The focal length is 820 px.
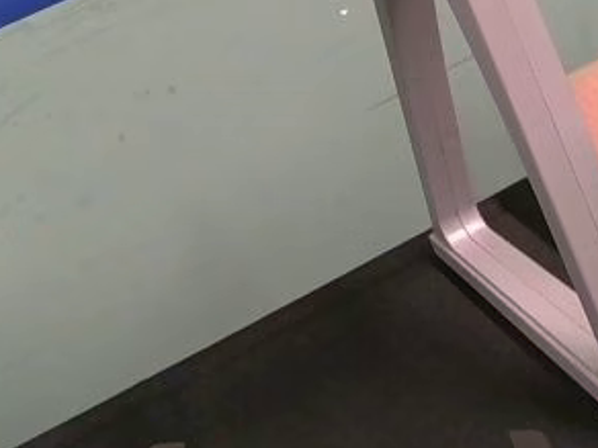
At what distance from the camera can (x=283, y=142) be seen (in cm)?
66.4

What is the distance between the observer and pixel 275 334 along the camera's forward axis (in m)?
0.406

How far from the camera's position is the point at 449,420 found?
0.314 metres

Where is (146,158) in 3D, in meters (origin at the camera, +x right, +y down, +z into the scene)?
(-0.120, -0.052, 0.642)

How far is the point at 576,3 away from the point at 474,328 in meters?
0.446

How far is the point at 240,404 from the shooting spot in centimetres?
37.8

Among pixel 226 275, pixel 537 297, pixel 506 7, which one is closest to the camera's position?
pixel 506 7

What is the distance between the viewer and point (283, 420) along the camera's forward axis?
355mm

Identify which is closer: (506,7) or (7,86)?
(506,7)

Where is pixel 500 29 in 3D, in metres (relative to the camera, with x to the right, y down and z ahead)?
(0.058, -0.056, 0.230)

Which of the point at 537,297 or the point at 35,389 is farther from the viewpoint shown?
the point at 35,389

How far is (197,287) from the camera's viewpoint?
27.53 inches

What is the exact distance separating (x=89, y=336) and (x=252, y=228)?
0.544 ft

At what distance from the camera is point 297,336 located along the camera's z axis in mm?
397

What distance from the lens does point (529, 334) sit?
324mm

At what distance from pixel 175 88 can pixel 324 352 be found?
0.314 meters

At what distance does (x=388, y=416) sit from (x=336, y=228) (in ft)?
1.258

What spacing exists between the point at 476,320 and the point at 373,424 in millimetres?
64

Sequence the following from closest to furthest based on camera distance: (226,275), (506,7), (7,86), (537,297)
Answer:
(506,7) → (537,297) → (7,86) → (226,275)

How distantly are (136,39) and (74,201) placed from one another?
13.9 centimetres

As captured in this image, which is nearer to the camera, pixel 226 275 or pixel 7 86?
pixel 7 86

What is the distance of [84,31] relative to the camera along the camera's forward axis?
58.8 centimetres

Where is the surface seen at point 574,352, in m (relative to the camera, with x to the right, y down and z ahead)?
(0.100, 0.047, 0.297)
